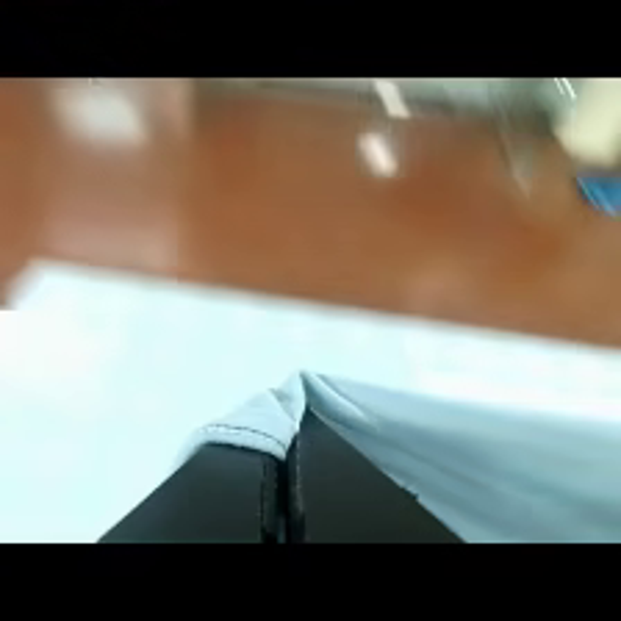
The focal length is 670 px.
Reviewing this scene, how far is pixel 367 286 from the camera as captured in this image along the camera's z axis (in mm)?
903

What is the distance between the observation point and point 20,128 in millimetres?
1033

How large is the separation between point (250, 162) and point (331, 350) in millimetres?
397

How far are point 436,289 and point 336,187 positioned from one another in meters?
0.25

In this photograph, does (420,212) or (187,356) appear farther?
(420,212)

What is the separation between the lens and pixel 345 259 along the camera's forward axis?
934mm

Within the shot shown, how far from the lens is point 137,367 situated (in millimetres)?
756

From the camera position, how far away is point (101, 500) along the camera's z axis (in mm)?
643

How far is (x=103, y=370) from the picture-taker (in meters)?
0.75

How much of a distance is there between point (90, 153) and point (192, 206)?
0.635 feet

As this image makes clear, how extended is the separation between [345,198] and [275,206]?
116mm

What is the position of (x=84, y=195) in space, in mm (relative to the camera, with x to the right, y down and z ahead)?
(-292, -180, 948)

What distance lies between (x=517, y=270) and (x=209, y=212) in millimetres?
456

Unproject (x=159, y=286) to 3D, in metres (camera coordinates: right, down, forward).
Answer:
(-0.165, -0.044, 0.847)

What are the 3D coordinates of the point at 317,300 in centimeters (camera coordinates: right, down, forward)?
(3.7, -2.7, 87.1)

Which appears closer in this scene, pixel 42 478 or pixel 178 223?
pixel 42 478

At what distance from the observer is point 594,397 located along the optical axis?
82.5 centimetres

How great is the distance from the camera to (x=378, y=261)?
37.03 inches

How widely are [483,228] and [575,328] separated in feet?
0.71

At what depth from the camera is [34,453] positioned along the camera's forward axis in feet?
2.19
